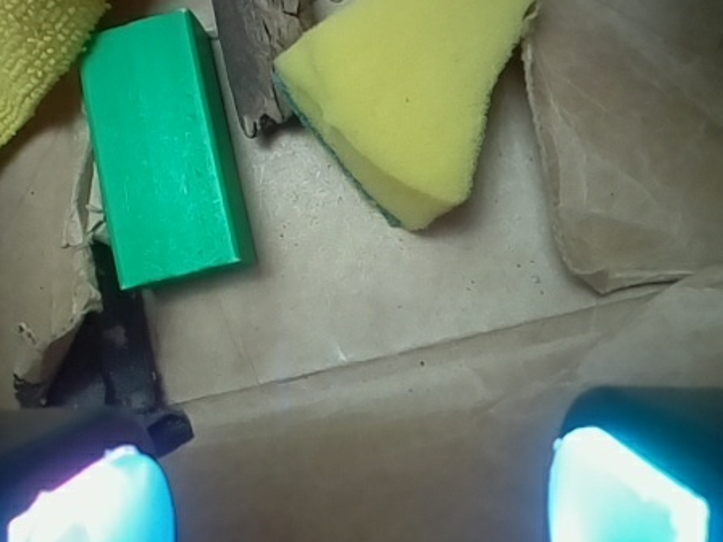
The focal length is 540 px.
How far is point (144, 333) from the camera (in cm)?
13.2
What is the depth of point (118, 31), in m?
0.120
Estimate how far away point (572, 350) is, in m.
0.117
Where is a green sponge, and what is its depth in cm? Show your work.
Position in the image: (163, 147)
Edges: (134, 21), (189, 276)
Span in pixels = sqrt((189 - 134)^2 + (276 - 21)^2) = 261 px
Real span: about 6.0 cm
Distance from the camera = focal length * real span / span in pixels = 540 * 6.0 / 261 = 12.4 cm
